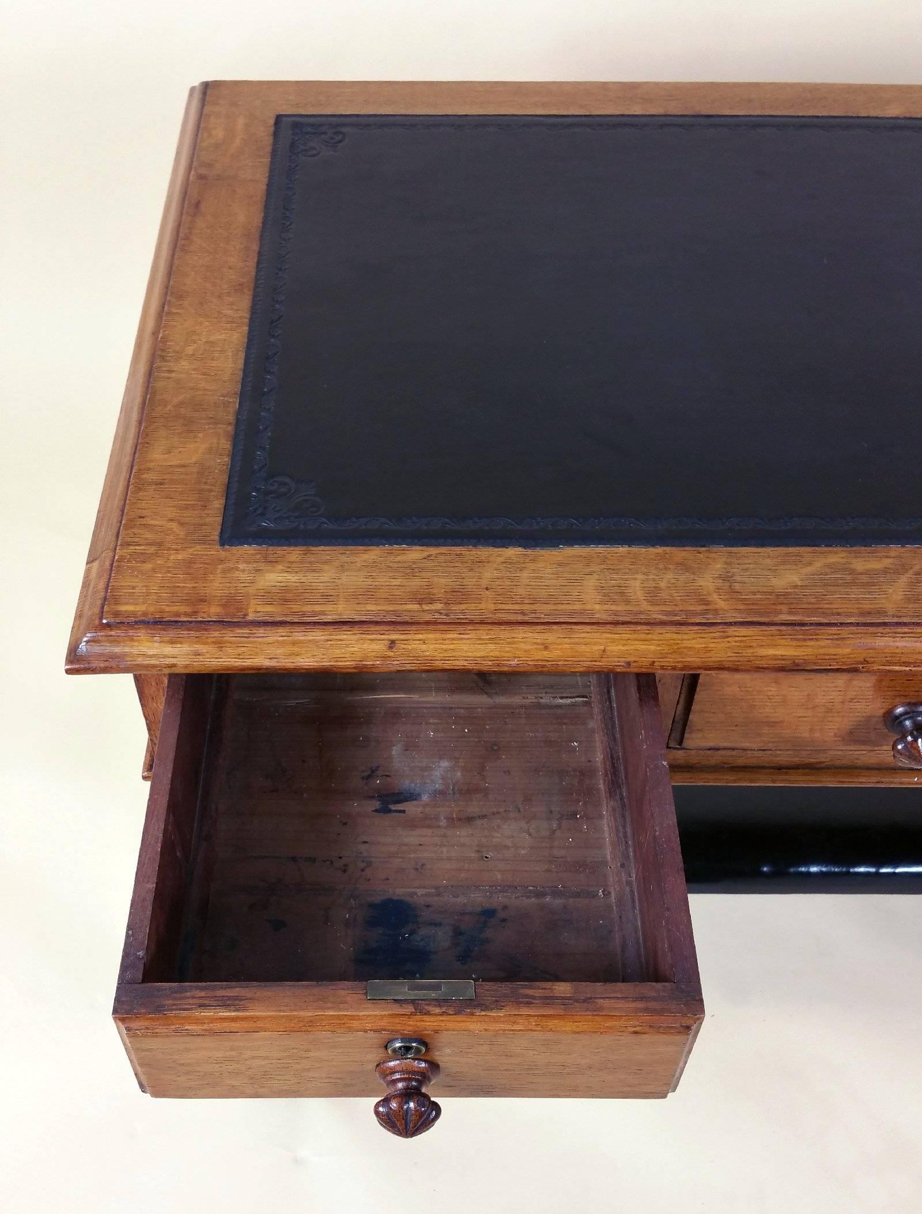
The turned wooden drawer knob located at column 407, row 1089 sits 41.9 in from the camera.
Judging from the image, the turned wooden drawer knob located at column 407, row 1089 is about 2.2 in long.
